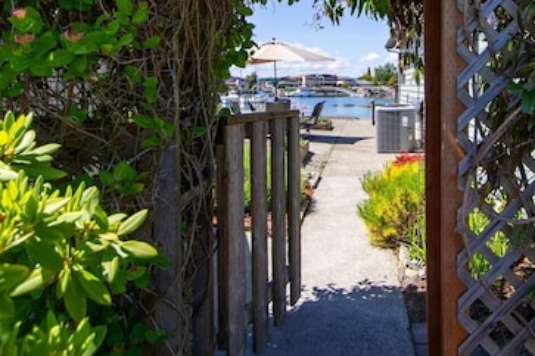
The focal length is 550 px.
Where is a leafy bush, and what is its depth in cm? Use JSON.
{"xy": [395, 205], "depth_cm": 385.0}
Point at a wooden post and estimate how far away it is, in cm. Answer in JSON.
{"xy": [232, 247], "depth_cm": 251.6}
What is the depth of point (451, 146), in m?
2.109
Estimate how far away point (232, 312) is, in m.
2.490
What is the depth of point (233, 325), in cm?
249.4
